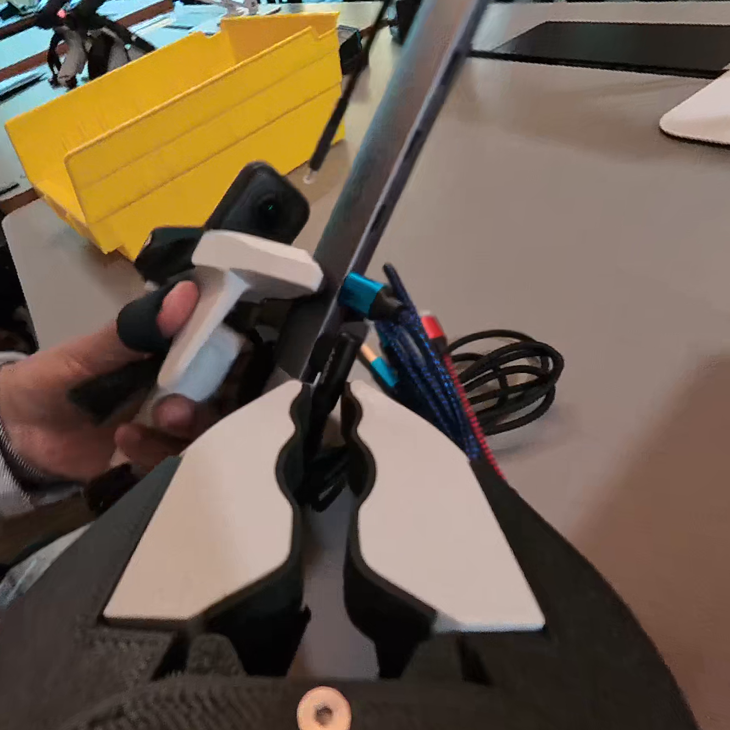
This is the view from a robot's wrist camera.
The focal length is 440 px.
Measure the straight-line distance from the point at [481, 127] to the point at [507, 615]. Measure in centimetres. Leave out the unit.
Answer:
48.1
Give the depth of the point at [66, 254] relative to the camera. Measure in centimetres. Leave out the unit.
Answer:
45.1
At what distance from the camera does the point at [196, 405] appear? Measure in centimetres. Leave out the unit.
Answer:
17.0
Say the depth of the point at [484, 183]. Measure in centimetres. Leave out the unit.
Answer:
38.7
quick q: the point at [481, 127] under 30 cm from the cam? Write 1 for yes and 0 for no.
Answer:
0
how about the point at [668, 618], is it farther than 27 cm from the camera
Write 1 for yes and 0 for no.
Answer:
0
